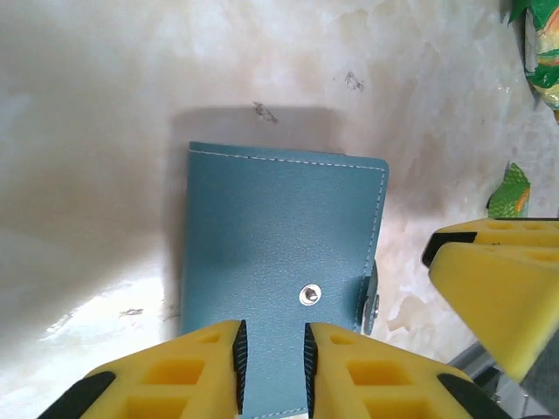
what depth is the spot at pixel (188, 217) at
4.3 inches.

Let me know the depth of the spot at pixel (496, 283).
4.0 inches.

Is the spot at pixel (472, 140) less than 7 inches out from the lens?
No.

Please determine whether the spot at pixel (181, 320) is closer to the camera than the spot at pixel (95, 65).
No.

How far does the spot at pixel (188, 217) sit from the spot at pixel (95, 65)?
2.0 inches.

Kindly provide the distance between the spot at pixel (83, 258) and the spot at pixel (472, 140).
10.2 inches.

